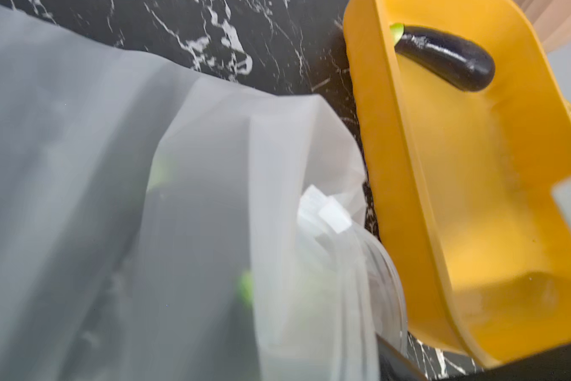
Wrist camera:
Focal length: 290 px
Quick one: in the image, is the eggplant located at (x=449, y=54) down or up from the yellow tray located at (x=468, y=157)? up
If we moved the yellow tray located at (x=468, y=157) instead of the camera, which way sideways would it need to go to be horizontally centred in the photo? left
